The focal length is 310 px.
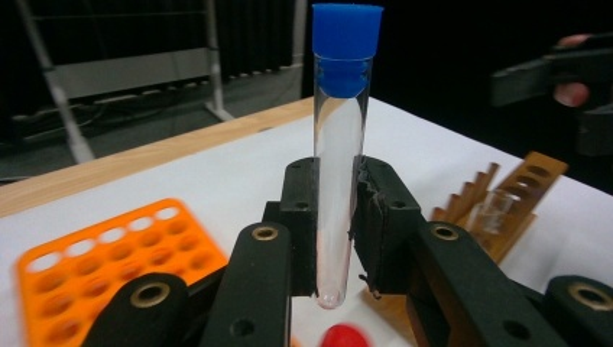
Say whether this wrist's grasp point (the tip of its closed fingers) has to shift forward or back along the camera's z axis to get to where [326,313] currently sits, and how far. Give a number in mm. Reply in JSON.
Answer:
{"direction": "forward", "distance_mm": 150}

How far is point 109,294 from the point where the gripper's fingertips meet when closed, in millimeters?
189

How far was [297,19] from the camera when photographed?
2.523 m

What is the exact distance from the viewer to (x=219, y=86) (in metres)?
1.789

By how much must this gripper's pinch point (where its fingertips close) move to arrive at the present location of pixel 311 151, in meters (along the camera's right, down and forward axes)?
(-0.002, -0.041, 0.365)

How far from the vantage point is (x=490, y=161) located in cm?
49.4

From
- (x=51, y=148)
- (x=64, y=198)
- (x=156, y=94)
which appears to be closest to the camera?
(x=64, y=198)

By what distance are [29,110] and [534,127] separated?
90.85 inches

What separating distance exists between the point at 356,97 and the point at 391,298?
0.780 feet

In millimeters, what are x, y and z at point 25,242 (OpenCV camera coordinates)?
(-267, 66, 296)

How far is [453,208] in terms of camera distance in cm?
28.7

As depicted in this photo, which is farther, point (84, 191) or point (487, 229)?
point (84, 191)

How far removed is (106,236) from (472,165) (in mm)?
482

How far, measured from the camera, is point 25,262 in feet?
0.734

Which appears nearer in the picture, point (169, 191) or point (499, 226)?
point (499, 226)

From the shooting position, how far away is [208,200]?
1.199 feet

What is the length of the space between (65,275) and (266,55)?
8.133 feet

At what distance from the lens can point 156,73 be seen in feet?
5.214

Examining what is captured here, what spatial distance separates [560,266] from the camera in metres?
0.324

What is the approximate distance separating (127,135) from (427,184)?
1655mm

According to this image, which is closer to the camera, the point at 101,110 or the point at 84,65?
the point at 84,65

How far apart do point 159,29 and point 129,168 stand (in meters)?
1.664

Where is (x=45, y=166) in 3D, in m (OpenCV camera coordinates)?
(-1.166, -0.029, 1.393)

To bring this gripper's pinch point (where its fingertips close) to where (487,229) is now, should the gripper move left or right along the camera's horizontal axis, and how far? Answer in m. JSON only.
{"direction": "right", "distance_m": 0.124}

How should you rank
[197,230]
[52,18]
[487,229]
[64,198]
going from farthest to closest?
[52,18] > [64,198] > [197,230] > [487,229]

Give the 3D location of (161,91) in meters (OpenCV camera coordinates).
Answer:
(-0.974, -0.552, 2.106)

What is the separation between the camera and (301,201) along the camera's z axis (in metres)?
0.079
